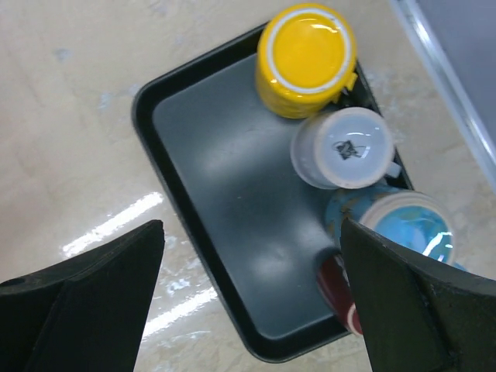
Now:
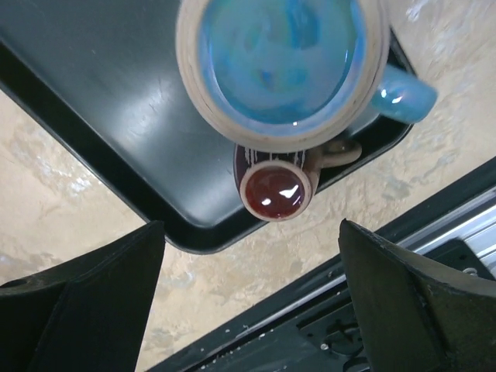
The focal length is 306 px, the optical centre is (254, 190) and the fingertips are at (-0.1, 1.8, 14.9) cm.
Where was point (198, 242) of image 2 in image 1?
[265, 349]
